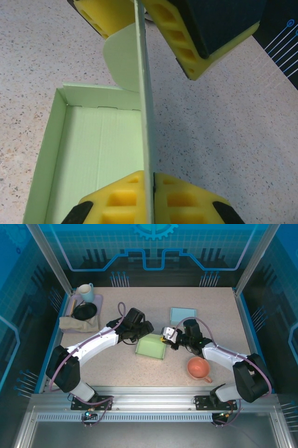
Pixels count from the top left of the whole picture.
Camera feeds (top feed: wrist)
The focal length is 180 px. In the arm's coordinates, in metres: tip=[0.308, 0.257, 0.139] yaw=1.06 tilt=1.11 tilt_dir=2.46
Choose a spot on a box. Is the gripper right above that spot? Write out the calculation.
Box: pixel (100, 149)
Going straight down, the gripper lands at: (114, 213)
Error right in the picture ~ -0.025 m
Error up in the picture ~ 0.066 m
Picture right, in the arm's axes = (cos(yaw), sin(yaw)) = (cos(1.06), sin(1.06)) = (0.489, 0.872)
Picture up, in the arm's axes = (-sin(yaw), cos(yaw)) = (-0.872, 0.489)
Move = error right * picture right + error up * picture up = -0.025 * (0.489, 0.872) + 0.066 * (-0.872, 0.489) = (-0.070, 0.010) m
Target = tip + move = (0.308, 0.257) + (-0.070, 0.010) = (0.238, 0.267) m
Distance to move = sqrt((-0.070)**2 + 0.010**2) = 0.071 m
Lined up (within 0.02 m)? 0.071 >= 0.02, so no
